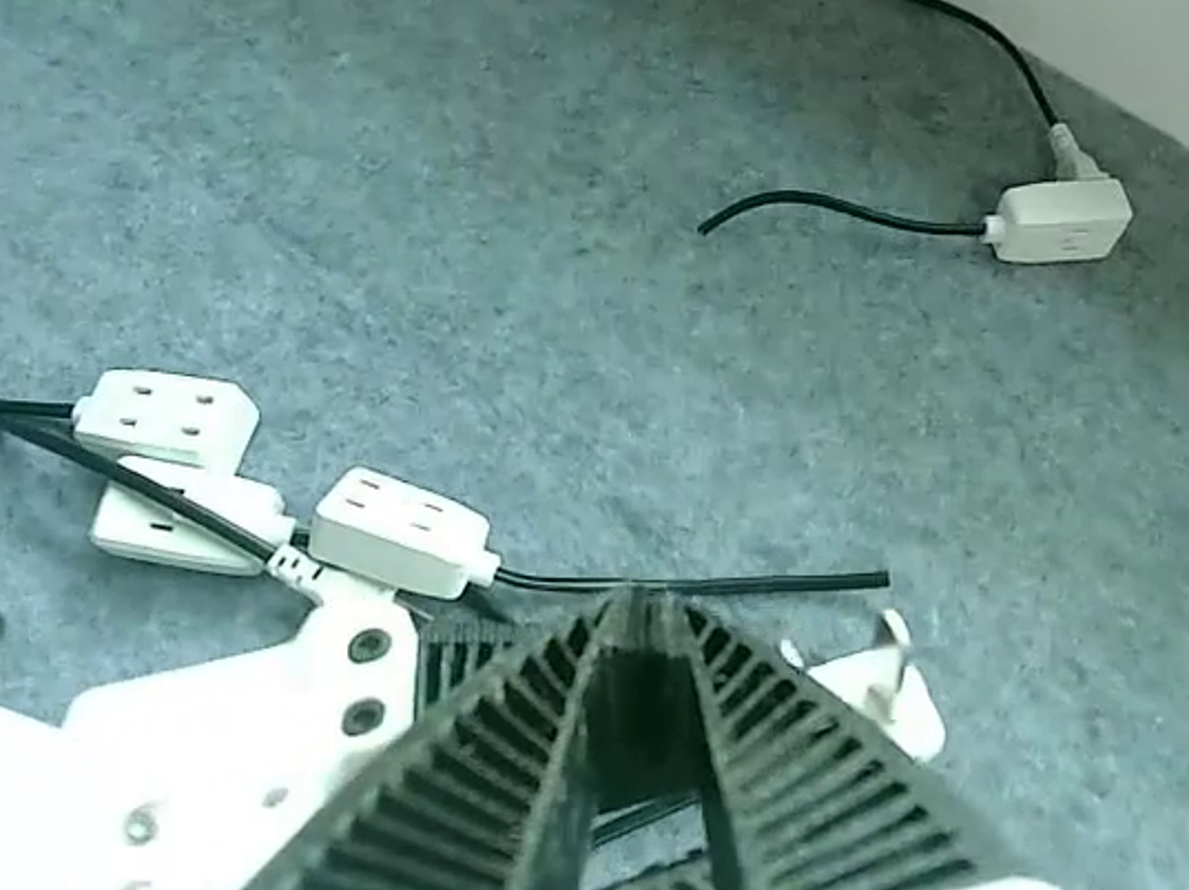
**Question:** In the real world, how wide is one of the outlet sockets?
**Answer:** 3.1 centimeters

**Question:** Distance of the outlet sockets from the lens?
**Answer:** 29.2 centimeters

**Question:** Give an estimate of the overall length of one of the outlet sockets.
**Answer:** 5.5 centimeters

